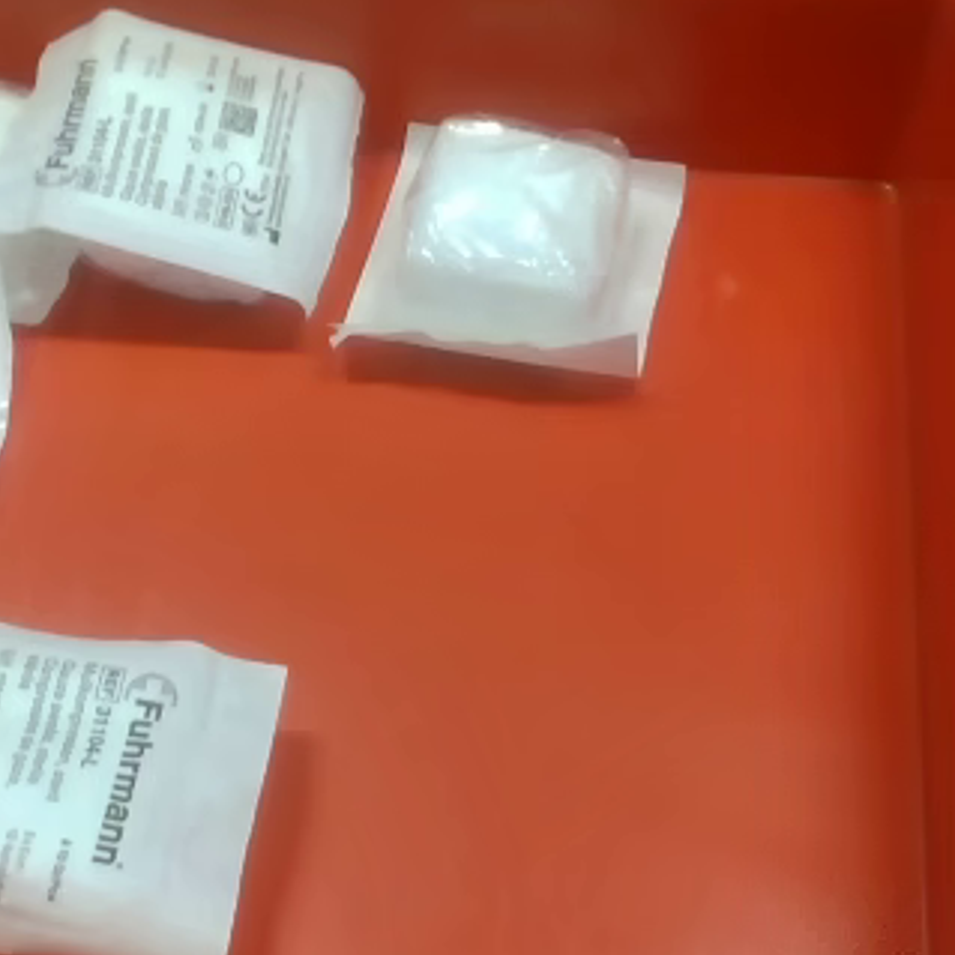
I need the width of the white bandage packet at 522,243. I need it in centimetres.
Around 7.0 centimetres
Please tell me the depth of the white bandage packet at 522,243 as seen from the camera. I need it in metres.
Around 0.420 metres
